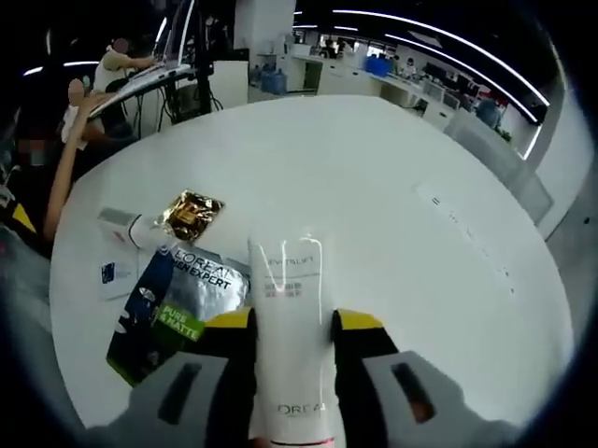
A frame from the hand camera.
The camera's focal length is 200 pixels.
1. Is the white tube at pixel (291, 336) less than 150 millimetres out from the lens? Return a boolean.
True
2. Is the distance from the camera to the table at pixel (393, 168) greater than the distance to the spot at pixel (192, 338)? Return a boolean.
True
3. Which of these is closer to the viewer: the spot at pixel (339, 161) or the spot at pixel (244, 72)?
The spot at pixel (339, 161)
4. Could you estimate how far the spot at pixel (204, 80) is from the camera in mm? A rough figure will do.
433 millimetres
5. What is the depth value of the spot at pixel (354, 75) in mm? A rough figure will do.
1824 millimetres
